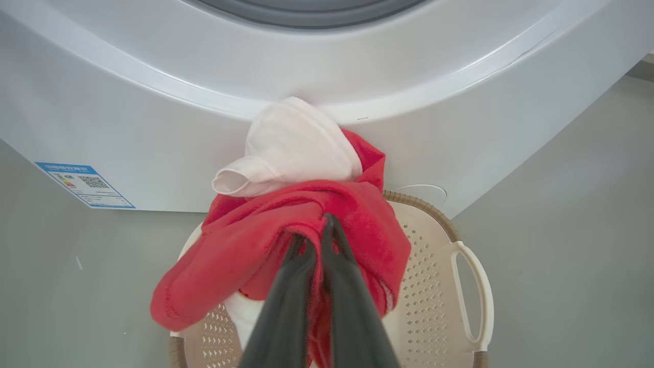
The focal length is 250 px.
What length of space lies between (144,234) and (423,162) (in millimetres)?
422

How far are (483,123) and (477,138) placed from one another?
0.02 metres

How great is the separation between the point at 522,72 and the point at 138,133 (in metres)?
0.36

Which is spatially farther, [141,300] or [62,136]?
[141,300]

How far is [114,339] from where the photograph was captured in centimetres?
30.4

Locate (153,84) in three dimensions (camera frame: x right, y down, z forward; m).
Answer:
(-0.149, -0.082, 0.211)

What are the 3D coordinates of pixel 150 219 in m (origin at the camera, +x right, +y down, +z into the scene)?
(-0.282, 0.065, 0.394)

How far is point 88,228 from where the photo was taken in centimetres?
37.2

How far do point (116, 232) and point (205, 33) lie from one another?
357 millimetres

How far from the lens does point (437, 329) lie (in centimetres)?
24.6

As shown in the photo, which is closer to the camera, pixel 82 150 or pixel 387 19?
pixel 387 19

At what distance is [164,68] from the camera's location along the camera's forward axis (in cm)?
20.4

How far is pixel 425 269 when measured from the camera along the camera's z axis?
0.917ft

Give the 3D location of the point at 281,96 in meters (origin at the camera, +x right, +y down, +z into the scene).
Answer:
(-0.042, -0.078, 0.235)

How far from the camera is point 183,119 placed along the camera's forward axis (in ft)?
0.77

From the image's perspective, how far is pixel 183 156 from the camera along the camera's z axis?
0.28 m

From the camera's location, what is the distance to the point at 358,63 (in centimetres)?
21.1

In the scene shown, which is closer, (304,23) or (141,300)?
(304,23)

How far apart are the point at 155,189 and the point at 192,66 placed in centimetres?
20.5

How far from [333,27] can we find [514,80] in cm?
16.2

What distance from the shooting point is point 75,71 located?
0.605ft
